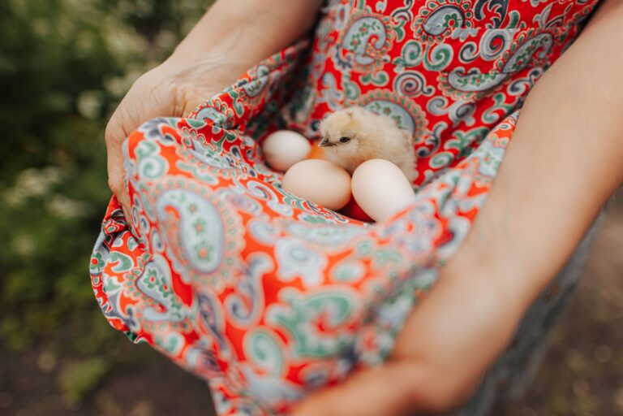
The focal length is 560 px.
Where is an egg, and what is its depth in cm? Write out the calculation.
Position in the image: (319, 183)
Edge pixels: (285, 173), (350, 192)
Span in pixels = sqrt((350 - 285)^2 + (192 - 173)^2) = 68 px
Physical span: about 5.4 cm
Depth = focal length * physical span / span in pixels = 560 * 5.4 / 68 = 44.5 cm
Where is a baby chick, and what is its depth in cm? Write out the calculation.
Position in the image: (367, 140)
Edge pixels: (320, 127), (414, 153)
Span in pixels = sqrt((414 - 320)^2 + (153 - 127)^2) = 98 px
Physical span: about 7.9 cm
Depth = focal length * physical span / span in pixels = 560 * 7.9 / 98 = 45.1 cm
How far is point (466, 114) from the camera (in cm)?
45.7
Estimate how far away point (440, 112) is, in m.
0.459
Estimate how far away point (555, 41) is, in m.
0.438
